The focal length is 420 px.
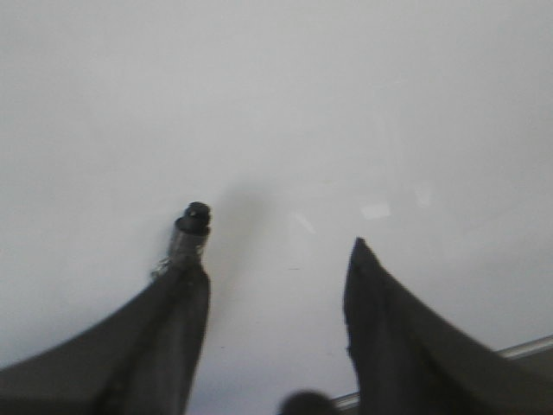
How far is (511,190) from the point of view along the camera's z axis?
30.8 centimetres

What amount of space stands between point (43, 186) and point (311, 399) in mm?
288

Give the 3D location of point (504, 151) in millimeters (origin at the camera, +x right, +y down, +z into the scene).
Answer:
(154, -25, 291)

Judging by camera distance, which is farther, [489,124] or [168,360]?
[489,124]

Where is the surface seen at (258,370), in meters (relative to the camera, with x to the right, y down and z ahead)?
(-0.015, 0.149, 0.349)

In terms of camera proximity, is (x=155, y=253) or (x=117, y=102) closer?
(x=117, y=102)

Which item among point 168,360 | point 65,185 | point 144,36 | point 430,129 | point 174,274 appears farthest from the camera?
point 430,129

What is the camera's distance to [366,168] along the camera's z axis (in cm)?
27.7

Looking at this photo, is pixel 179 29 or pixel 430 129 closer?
pixel 179 29

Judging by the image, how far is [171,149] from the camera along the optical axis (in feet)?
0.805

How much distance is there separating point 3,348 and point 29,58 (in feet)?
0.643

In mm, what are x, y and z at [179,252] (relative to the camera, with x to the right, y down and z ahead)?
(-57, 37, 246)

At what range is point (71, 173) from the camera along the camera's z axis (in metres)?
0.240

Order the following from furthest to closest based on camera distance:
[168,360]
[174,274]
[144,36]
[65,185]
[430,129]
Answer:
1. [430,129]
2. [65,185]
3. [144,36]
4. [174,274]
5. [168,360]

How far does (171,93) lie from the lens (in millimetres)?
231

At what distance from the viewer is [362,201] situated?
28.8 centimetres

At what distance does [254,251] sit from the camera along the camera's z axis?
290 millimetres

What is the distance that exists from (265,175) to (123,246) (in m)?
0.100

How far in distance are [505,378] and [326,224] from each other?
0.225 metres

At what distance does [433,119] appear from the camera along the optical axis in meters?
0.269

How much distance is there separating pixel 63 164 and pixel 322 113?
15.0 cm

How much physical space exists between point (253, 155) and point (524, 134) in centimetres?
18.3

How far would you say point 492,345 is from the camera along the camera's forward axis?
40.2 centimetres
